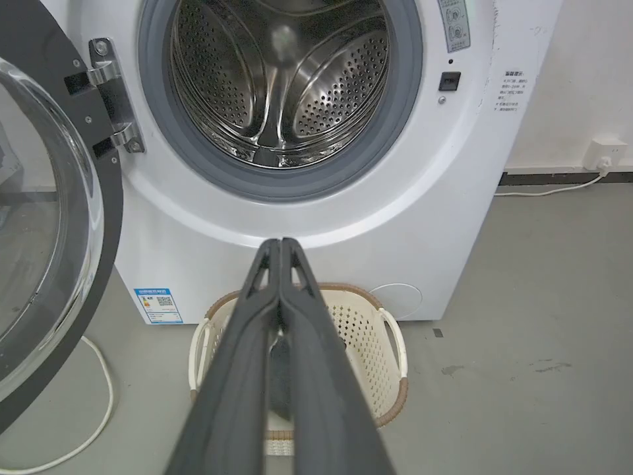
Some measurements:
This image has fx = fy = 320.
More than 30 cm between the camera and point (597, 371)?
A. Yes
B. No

A.

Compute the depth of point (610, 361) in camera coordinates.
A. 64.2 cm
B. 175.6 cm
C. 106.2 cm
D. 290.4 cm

A.

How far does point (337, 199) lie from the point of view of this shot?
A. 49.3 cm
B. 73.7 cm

A.

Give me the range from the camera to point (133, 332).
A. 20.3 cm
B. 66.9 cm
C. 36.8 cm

B.

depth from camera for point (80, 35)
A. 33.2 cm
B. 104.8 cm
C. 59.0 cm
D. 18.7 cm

A.

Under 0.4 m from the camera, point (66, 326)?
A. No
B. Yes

B.

